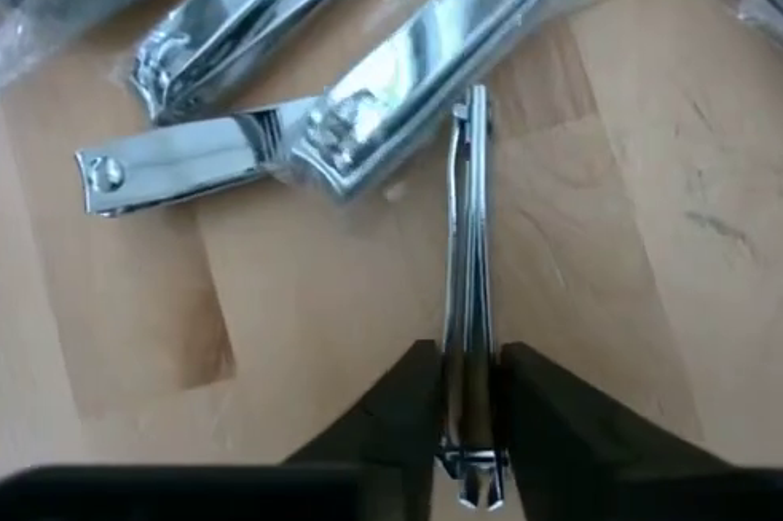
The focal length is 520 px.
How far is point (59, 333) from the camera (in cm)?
9.4
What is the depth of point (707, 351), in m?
0.08
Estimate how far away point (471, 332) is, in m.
0.09
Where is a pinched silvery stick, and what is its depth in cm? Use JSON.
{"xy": [464, 270], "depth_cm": 8.6}
